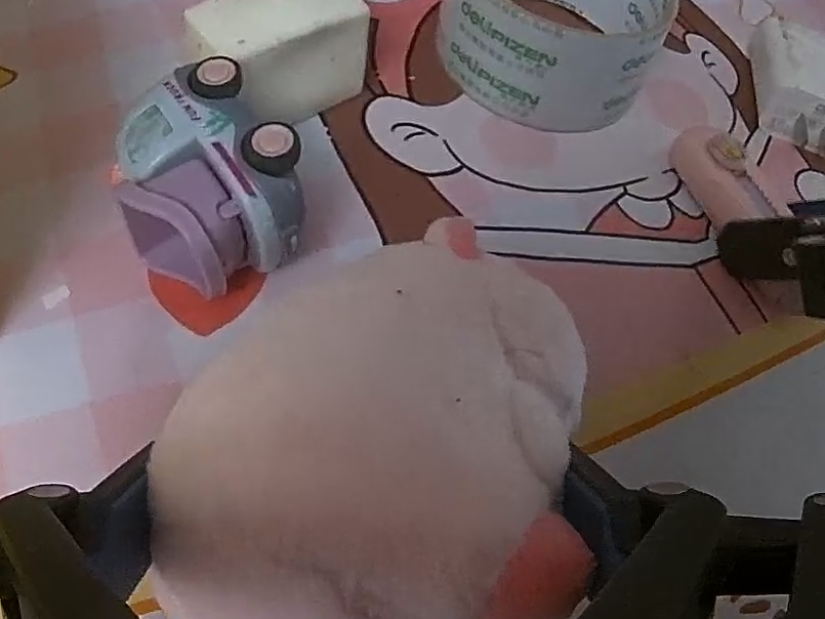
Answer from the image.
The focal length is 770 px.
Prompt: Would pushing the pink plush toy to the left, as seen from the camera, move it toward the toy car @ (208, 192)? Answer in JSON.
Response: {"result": "yes"}

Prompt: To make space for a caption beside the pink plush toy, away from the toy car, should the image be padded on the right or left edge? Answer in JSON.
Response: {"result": "right"}

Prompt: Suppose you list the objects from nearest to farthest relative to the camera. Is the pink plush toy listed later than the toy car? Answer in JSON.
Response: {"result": "no"}

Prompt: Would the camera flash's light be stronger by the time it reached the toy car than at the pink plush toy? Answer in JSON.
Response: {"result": "no"}

